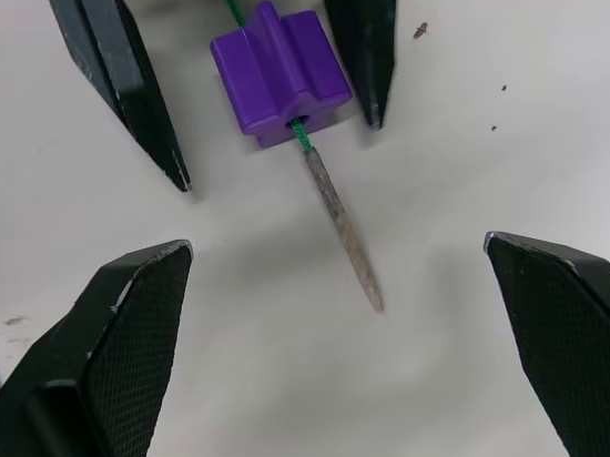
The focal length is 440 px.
sensor-to-point at (247, 245) distance (cm): 12.8
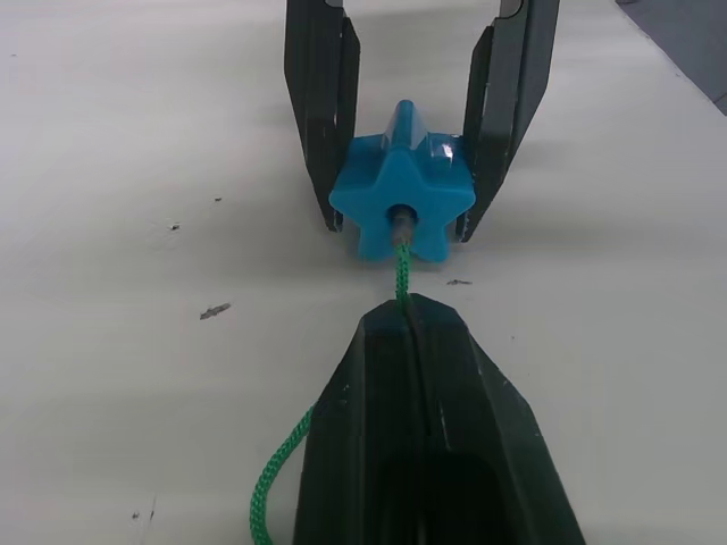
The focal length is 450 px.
sensor-to-blue star-shaped block at (400, 211) distance (cm): 10.8
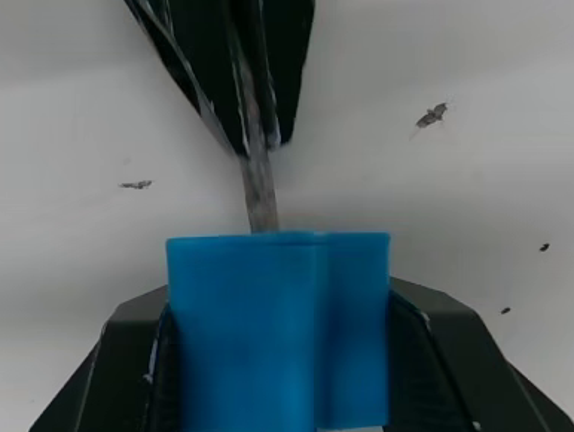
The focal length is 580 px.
sensor-to-blue block at (280, 335) distance (cm): 7.8
